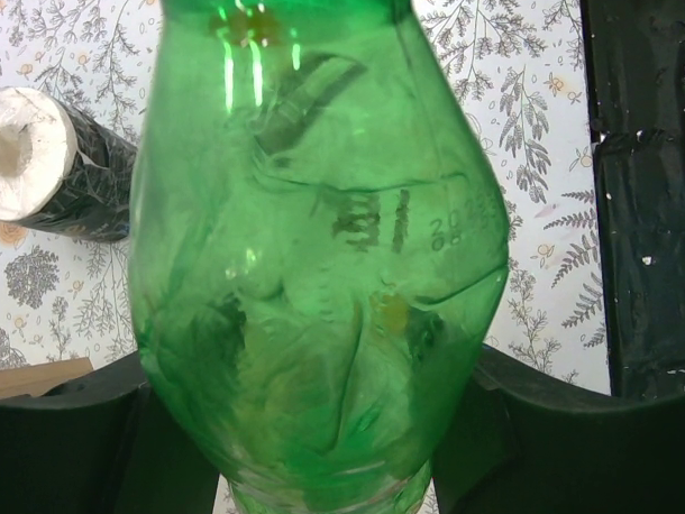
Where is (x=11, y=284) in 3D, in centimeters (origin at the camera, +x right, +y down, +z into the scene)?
(-32.1, 2.7, 41.3)

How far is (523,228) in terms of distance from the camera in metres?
0.332

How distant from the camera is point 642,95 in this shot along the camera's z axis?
0.329m

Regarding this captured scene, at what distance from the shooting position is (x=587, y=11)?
1.130 feet

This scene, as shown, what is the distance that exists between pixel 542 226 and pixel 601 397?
0.921 feet

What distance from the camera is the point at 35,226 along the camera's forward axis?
1.031ft

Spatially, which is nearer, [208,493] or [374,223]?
[374,223]

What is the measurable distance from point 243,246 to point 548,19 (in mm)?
381

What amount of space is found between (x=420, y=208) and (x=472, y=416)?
4.5 cm

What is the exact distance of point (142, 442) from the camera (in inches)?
2.83

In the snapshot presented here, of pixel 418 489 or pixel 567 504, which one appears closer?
pixel 567 504

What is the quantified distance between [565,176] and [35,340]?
18.93 inches

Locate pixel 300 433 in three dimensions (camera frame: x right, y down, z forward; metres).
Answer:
(-0.007, 0.029, 0.072)

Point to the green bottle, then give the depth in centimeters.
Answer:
(317, 274), 6.3 centimeters

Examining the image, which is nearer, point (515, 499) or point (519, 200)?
point (515, 499)

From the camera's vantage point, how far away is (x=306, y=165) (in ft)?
0.202

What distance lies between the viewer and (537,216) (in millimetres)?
331

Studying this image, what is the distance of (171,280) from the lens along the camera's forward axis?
0.068 metres
